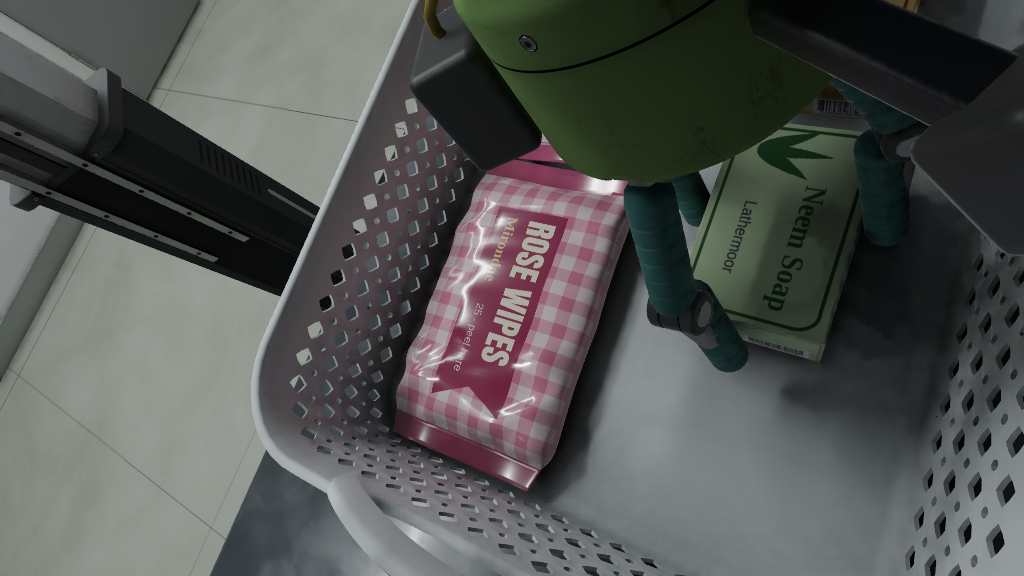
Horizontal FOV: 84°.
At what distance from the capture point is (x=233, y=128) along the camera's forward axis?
78.36 inches

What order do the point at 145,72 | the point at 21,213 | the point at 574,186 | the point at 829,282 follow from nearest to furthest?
the point at 829,282 → the point at 574,186 → the point at 21,213 → the point at 145,72

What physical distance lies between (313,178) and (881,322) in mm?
1731

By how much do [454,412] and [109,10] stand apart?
258.7 cm

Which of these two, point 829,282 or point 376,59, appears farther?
point 376,59

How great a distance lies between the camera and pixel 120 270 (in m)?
2.007

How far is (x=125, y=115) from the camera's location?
0.603m

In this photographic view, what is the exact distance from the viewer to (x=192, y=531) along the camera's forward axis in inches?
59.49

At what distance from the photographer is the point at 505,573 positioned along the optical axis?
0.187 metres

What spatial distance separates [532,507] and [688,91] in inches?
7.96

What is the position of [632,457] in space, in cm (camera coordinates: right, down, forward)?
(5.2, 7.3, 24.4)

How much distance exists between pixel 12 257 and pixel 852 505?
266.2 cm

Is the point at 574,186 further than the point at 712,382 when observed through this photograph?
Yes

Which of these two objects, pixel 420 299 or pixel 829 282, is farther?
pixel 420 299

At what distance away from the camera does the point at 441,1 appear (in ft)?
0.943

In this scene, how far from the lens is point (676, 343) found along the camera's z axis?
9.90 inches

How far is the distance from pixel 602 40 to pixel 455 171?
237 millimetres

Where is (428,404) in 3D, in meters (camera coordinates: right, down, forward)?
(-0.039, 0.055, 0.268)

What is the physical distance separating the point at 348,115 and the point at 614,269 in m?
1.675

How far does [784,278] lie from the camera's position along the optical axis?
0.207 m

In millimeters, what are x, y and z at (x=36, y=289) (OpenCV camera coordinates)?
(-1776, 6, 2121)

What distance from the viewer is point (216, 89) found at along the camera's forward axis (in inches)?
83.03

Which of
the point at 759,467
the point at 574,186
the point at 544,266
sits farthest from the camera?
the point at 574,186
